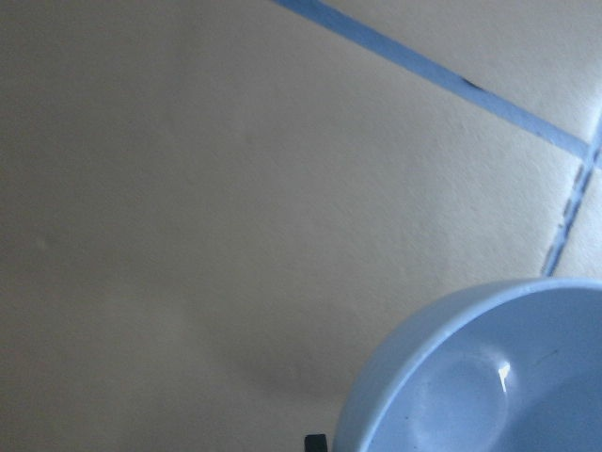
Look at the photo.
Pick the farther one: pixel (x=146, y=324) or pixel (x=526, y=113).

pixel (x=526, y=113)

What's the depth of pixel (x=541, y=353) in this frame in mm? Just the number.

192

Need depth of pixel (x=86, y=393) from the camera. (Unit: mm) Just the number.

200

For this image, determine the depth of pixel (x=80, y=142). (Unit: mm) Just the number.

190

